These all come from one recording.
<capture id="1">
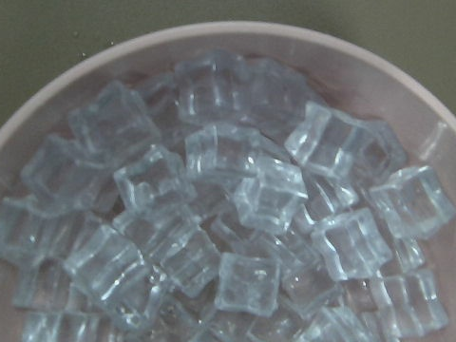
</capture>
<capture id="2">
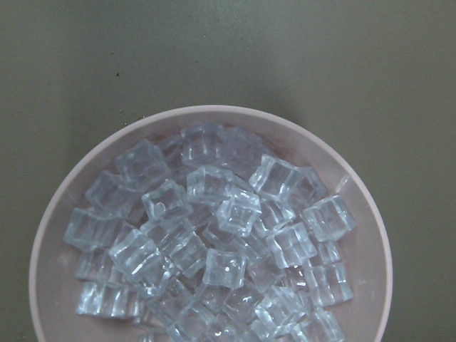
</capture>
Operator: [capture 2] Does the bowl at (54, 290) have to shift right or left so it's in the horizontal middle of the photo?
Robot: right
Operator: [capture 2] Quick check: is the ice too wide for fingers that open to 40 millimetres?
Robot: nope
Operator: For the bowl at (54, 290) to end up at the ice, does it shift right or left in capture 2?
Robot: right
